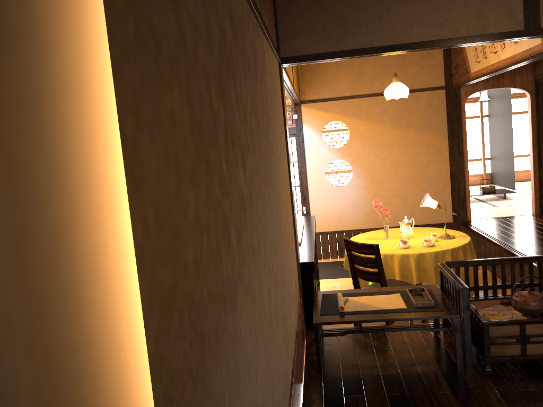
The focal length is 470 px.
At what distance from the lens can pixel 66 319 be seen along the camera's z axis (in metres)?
0.51

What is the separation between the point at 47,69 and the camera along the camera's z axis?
0.51 m

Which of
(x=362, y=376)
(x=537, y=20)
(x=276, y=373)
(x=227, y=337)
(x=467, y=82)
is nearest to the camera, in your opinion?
(x=227, y=337)

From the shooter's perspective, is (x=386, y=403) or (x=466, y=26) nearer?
(x=386, y=403)

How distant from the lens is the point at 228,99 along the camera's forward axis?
123 centimetres

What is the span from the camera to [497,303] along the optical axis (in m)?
3.09

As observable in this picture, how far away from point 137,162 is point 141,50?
0.53 feet

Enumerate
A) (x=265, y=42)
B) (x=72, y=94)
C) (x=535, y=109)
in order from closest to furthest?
(x=72, y=94)
(x=265, y=42)
(x=535, y=109)

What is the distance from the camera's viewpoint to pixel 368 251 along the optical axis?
160 inches

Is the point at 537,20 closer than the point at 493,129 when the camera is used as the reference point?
Yes

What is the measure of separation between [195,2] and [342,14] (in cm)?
254

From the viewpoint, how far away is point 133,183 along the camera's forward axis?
0.56m

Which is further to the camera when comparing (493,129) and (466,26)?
(493,129)

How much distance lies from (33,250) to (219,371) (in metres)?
0.54

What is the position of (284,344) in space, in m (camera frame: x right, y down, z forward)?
(0.06, 0.69, 2.10)

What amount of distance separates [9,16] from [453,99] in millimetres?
7236

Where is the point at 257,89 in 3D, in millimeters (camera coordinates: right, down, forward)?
(-55, -407, 1912)

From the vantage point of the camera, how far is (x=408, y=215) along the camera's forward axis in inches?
284

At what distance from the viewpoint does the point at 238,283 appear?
3.82 ft

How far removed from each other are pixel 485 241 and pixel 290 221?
13.0ft

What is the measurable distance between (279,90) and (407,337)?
1.94 metres

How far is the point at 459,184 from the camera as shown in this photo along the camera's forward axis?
23.2 ft

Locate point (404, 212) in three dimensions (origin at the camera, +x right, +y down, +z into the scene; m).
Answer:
(2.04, 0.35, 7.21)
